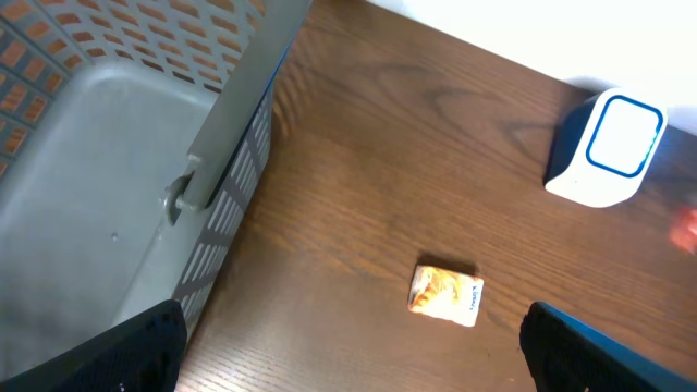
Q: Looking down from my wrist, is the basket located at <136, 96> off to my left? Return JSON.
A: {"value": true}
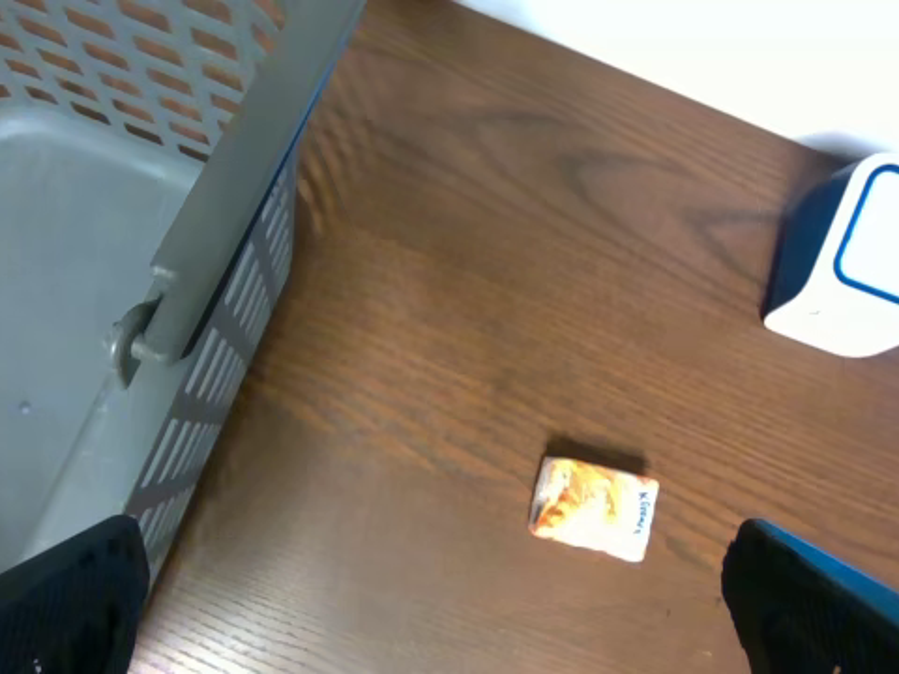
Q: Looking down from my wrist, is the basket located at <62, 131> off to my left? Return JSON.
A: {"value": true}
